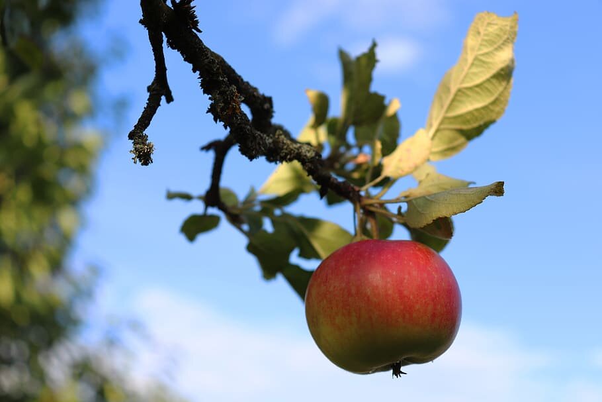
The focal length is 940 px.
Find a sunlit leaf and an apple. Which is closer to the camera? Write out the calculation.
Sunlit leaf: pixel (473, 85), depth: about 51.7 cm
Apple: pixel (383, 306), depth: about 41.7 cm
Comparison: 41.7 < 51.7
Answer: apple
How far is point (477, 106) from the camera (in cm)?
51.9
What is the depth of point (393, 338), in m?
0.42
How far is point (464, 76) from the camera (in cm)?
51.8
